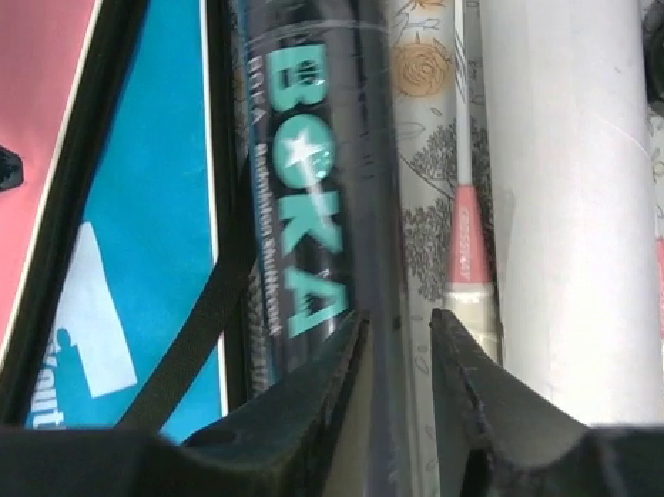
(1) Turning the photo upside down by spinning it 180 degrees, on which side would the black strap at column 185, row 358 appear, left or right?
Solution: right
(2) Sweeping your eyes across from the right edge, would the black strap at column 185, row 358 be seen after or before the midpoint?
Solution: after
